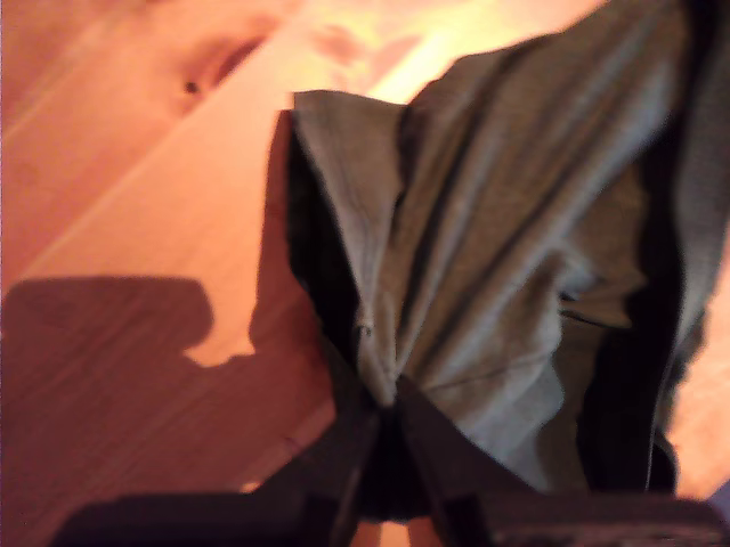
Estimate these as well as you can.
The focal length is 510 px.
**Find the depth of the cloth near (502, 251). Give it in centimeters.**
Roughly 23cm from the viewpoint.

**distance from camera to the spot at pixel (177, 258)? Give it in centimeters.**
Estimated at 24cm.

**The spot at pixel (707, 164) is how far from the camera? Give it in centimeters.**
Approximately 24cm.

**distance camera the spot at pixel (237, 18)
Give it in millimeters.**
It's 229mm away.

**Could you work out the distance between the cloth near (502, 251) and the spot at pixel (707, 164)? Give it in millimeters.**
approx 107mm

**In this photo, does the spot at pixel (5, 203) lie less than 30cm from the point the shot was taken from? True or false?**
true

